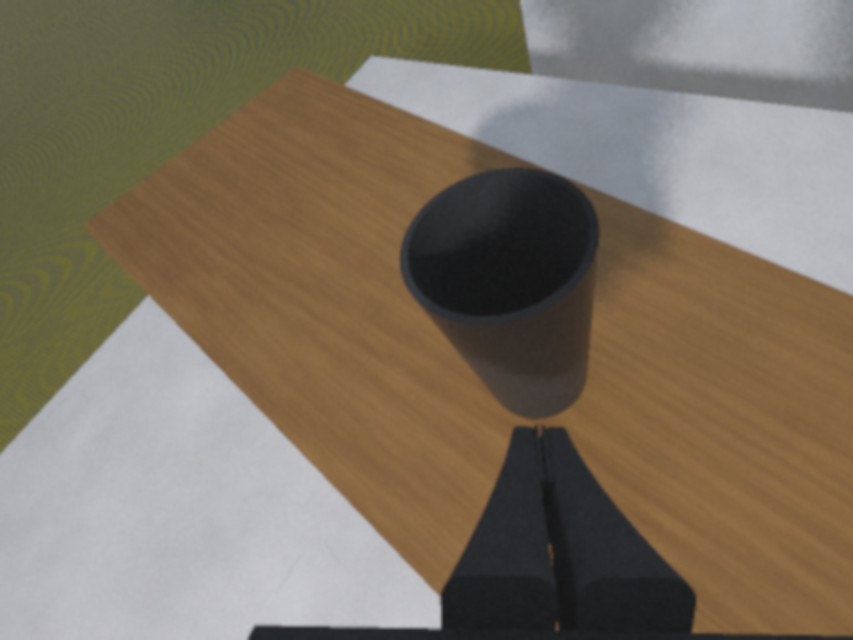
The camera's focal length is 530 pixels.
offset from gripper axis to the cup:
left by 0.9 centimetres and up by 3.0 centimetres
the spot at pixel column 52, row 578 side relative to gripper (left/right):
left
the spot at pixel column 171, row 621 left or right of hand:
left
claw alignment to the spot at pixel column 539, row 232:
right by 0.4 centimetres and up by 4.8 centimetres
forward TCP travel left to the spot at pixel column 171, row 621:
5.4 centimetres
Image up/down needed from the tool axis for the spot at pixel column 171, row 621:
down
